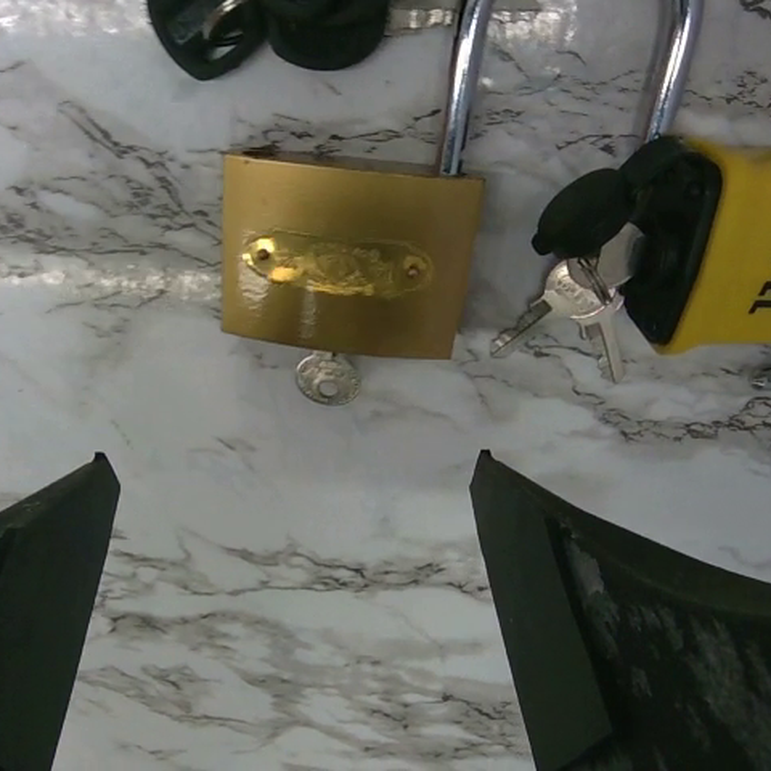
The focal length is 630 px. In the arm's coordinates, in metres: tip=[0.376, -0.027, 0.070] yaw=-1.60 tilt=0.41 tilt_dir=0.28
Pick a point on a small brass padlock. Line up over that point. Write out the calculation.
Small brass padlock: at (347, 252)
Spot straight below the gripper: (318, 375)
Error right in the picture ≈ 0.009 m
Error up in the picture ≈ 0.042 m
Picture right, in the arm's axes = (cos(yaw), sin(yaw)) = (cos(-1.60), sin(-1.60)) = (-0.029, -1.000)
Picture up, in the arm's axes = (-sin(yaw), cos(yaw)) = (1.000, -0.029)
Move = error right · picture right + error up · picture up = 0.009 · (-0.029, -1.000) + 0.042 · (1.000, -0.029) = (0.042, -0.010) m
Goal = tip + move = (0.376, -0.027) + (0.042, -0.010) = (0.418, -0.037) m
Distance to move = √(0.042² + (-0.010)²) = 0.043 m
Lined up already (within 0.02 m)? 0.043 ≥ 0.02, so no
